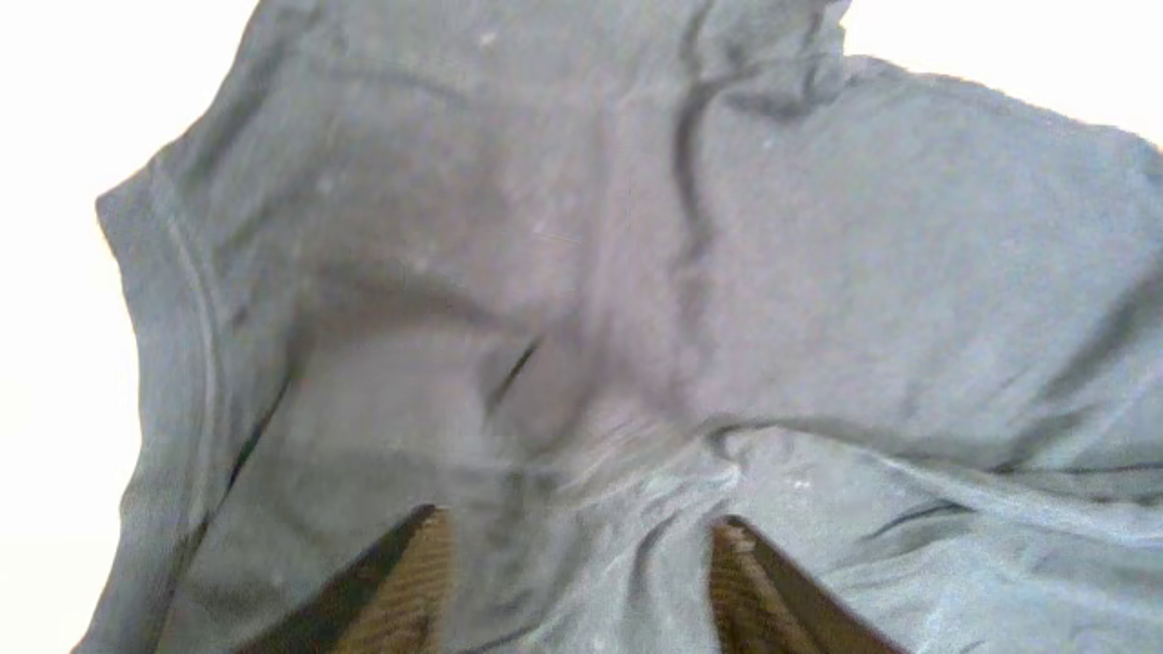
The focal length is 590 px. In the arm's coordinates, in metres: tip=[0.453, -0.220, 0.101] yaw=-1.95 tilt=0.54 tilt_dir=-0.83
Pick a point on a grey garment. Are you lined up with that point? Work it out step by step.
Grey garment: pixel (604, 271)
Going straight down, the gripper lands at: (499, 434)
Error right in the image ≈ 0.036 m
Error up in the image ≈ 0.056 m
Image right, in the arm's axes = (cos(yaw), sin(yaw)) = (cos(-1.95), sin(-1.95)) = (-0.370, -0.929)
Image up, in the arm's axes = (-sin(yaw), cos(yaw)) = (0.929, -0.370)
Move = error right · image right + error up · image up = 0.036 · (-0.370, -0.929) + 0.056 · (0.929, -0.370) = (0.039, -0.054) m
Goal = tip + move = (0.453, -0.220) + (0.039, -0.054) = (0.492, -0.274) m
Distance to move = √(0.039² + (-0.054)²) = 0.067 m
Lined up (within 0.02 m)? 0.067 ≥ 0.02, so no
